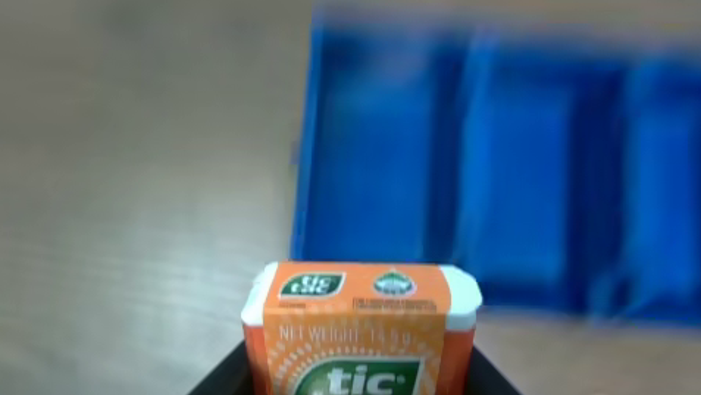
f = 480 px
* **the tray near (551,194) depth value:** 35 cm.
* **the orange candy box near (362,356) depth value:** 7 cm.
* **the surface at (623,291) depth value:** 32 cm.
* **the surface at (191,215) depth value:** 34 cm.
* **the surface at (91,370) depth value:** 32 cm.
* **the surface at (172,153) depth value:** 34 cm.
